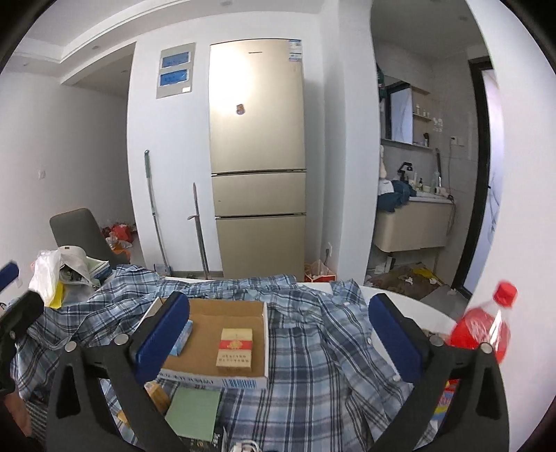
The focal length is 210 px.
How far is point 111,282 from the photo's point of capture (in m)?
0.427

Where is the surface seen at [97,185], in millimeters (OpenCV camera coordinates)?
(-2601, -682, 2225)

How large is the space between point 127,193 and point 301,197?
3.252 meters

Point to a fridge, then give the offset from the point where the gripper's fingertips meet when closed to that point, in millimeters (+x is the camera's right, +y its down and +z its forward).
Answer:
[257,156], offset (-106, -437, 959)

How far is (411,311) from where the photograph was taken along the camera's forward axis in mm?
400

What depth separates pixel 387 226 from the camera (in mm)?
1348

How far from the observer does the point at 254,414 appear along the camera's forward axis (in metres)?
0.215

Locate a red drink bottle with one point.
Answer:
[486,327]

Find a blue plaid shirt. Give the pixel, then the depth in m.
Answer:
(312, 358), 0.314 m

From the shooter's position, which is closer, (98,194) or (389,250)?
(389,250)

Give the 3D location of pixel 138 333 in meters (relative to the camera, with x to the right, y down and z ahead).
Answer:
(-0.056, 0.041, 0.065)

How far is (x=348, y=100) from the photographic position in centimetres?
106.1

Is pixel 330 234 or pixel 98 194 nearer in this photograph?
pixel 330 234

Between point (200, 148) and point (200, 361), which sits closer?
point (200, 361)

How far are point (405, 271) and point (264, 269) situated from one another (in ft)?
4.844

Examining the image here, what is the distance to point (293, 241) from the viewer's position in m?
1.264

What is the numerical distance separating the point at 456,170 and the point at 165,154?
251.4cm

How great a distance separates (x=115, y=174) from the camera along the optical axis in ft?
8.502

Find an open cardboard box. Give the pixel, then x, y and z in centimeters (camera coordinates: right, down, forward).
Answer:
(205,334), at (-13.8, 19.7, 36.2)

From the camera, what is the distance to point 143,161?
149.3 centimetres

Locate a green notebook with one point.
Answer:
[194, 412]

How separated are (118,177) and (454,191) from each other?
4.393 metres
